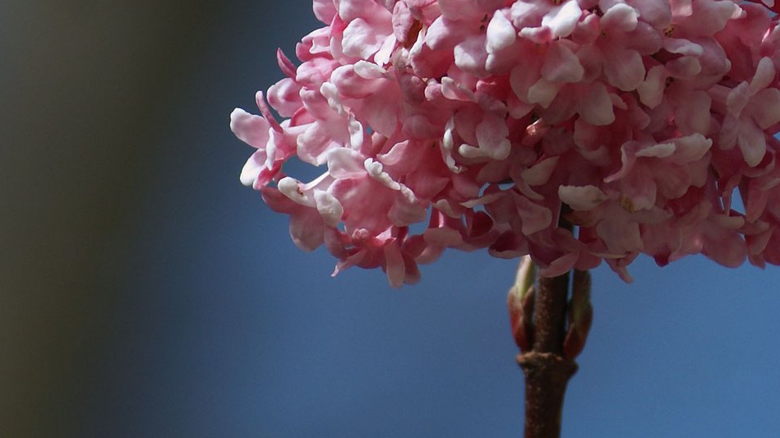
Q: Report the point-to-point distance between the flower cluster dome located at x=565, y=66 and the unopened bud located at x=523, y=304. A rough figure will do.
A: 4 cm
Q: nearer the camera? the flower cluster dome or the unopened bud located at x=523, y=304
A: The flower cluster dome
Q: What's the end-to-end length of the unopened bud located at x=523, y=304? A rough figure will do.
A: 1 cm
